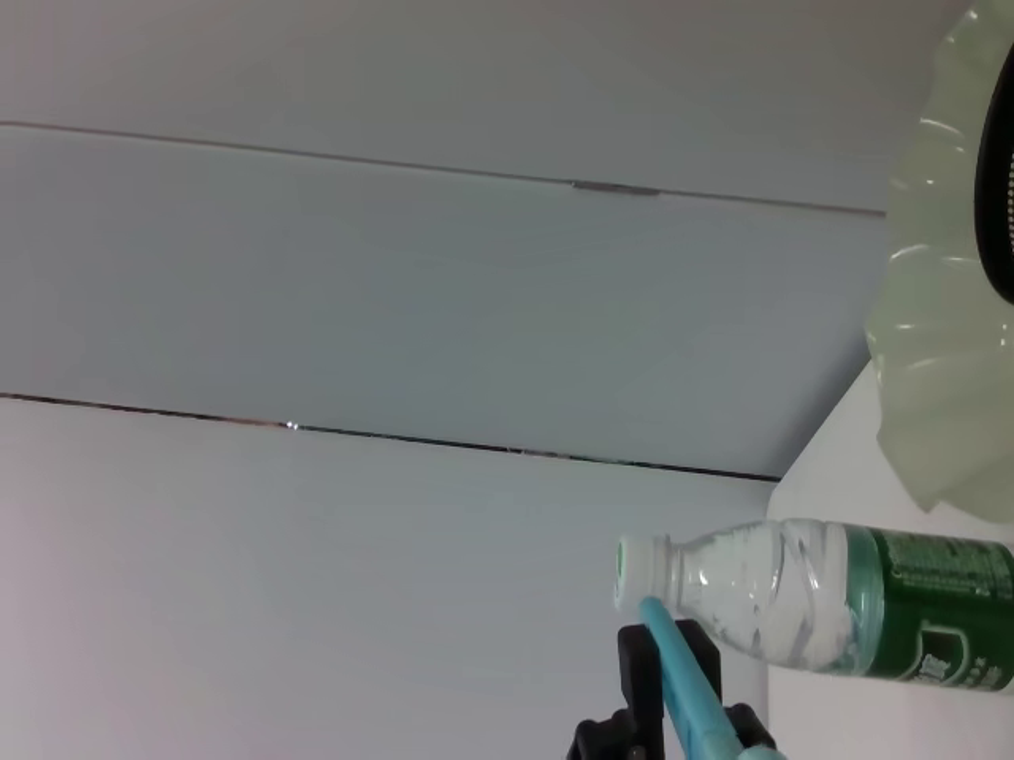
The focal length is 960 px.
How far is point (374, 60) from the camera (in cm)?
47.4
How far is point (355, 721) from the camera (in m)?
0.793
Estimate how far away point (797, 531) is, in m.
0.380
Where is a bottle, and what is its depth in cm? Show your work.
Position in the image: (808, 610)
Edge pixels: (809, 671), (825, 521)
Apparent size = √((825 − 809)² + (671 − 521)²) = 151 px
Physical size ≈ 5.8 cm
Distance from the camera = focal length × physical size / apparent size = 960 × 5.8 / 151 = 36.9 cm
